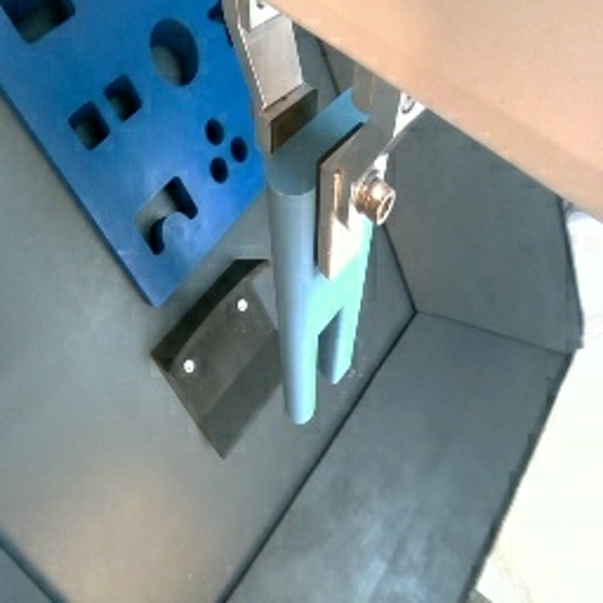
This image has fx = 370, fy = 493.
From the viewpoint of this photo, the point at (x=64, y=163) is 11.0 inches away.
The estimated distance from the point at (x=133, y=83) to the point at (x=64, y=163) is 2.9 inches.
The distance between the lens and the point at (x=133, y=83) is 11.9 inches.
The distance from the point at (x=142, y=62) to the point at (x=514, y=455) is 21.9 inches.
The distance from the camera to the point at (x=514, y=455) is 19.4 inches.
